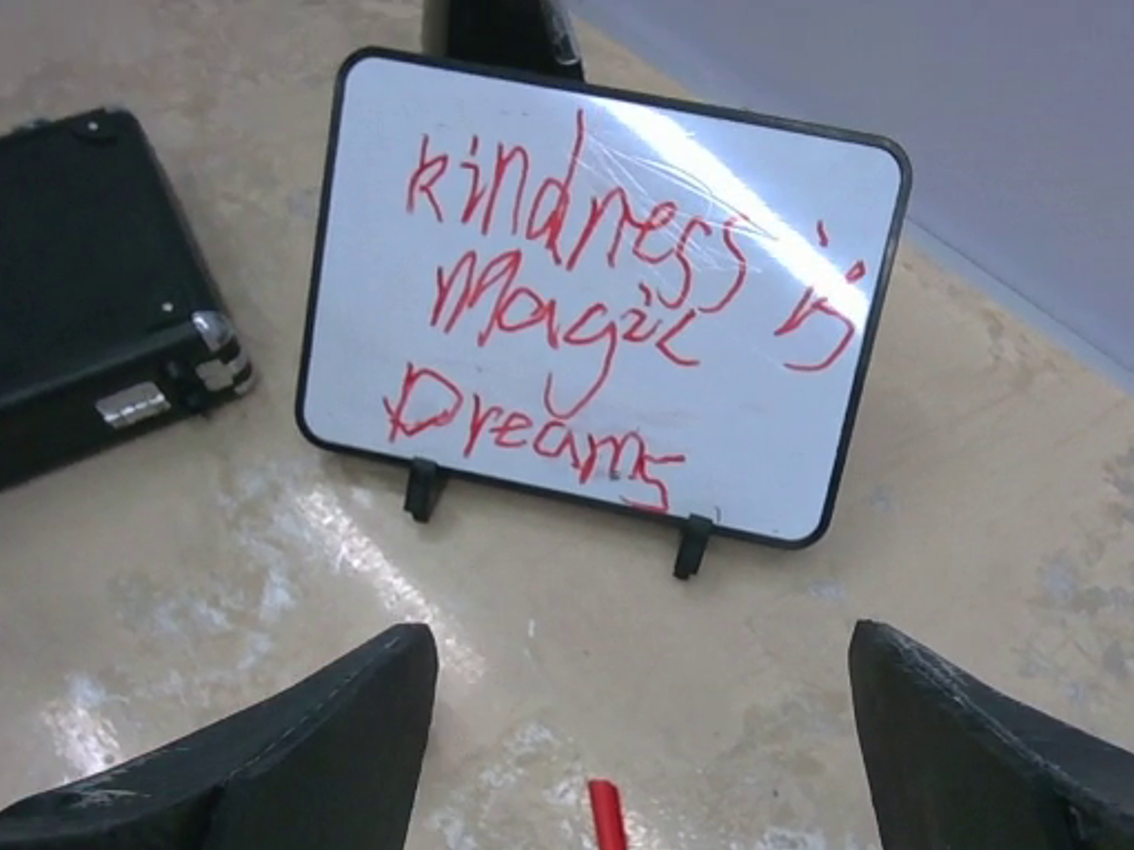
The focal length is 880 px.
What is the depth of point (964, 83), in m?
0.540
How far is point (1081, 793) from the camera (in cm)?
7.8
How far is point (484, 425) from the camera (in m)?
0.471
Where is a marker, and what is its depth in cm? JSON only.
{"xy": [604, 800], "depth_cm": 42.3}
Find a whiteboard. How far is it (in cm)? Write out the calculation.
Position in the image: (600, 296)
Endpoints: (319, 249), (869, 348)
Size in pixels = sqrt((869 - 319)^2 + (348 - 249)^2) = 559 px
Actual size ≈ 29.4 cm
Depth = focal length * actual size / size in pixels = 880 * 29.4 / 559 = 46.3 cm
